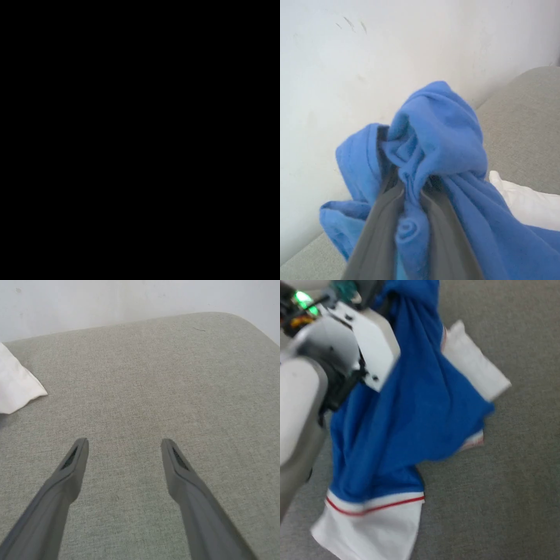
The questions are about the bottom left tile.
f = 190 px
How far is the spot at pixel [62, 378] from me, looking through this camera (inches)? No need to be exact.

10 in.

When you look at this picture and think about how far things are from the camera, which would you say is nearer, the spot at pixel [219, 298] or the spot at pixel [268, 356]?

The spot at pixel [268, 356].

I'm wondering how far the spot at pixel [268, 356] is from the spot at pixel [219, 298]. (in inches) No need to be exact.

11 in.

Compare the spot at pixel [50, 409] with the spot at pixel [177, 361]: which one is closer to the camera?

The spot at pixel [50, 409].

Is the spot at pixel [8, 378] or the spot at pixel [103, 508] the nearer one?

The spot at pixel [103, 508].

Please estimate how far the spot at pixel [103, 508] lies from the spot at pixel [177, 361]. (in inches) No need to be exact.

8 in.

